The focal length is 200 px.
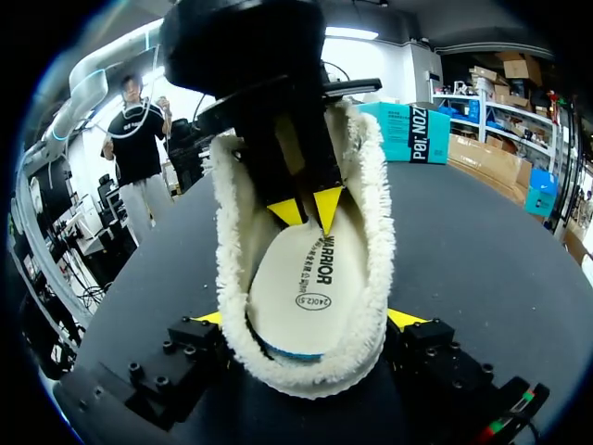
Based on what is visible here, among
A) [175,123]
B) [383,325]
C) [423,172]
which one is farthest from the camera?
[175,123]

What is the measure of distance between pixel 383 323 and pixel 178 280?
0.168m

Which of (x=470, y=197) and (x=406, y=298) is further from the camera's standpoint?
(x=470, y=197)

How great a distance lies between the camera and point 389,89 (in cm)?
275.5

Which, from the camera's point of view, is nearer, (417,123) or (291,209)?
(291,209)

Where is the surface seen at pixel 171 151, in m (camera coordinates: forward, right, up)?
(1.424, -1.333, 0.821)

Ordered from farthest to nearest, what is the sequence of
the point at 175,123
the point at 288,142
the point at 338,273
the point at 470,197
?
1. the point at 175,123
2. the point at 470,197
3. the point at 288,142
4. the point at 338,273

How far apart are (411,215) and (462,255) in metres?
0.082

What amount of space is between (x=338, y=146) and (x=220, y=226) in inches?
4.09

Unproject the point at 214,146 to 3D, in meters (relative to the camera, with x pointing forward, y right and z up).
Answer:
(0.109, -0.063, 0.060)

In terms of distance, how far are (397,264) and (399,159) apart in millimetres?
374

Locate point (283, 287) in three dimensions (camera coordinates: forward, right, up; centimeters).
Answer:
(9.1, -1.2, -2.5)

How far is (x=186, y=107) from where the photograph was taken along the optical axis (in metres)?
2.352

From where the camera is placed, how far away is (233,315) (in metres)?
0.070

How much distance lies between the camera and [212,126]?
104 millimetres

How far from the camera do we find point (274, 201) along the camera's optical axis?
150 mm

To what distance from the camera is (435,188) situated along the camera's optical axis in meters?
0.276

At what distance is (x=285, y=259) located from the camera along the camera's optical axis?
110 mm

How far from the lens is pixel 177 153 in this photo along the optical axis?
4.775 feet

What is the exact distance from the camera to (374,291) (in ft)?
0.239

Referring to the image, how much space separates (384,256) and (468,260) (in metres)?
0.127

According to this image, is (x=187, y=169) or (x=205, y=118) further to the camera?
(x=187, y=169)

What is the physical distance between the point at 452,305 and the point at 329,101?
171mm
